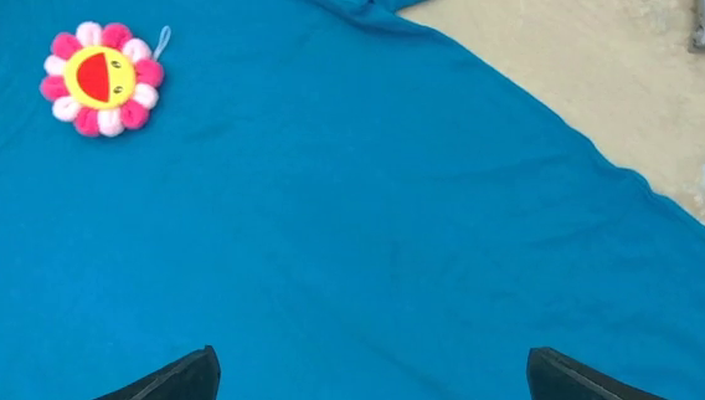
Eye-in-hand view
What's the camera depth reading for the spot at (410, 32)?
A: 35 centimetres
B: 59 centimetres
A
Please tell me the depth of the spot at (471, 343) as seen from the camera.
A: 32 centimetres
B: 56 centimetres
A
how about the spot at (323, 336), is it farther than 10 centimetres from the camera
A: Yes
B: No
A
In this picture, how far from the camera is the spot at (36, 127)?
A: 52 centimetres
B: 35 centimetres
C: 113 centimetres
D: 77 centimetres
B
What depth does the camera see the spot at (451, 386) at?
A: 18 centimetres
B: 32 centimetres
B
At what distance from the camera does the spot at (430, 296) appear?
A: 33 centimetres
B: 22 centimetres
A
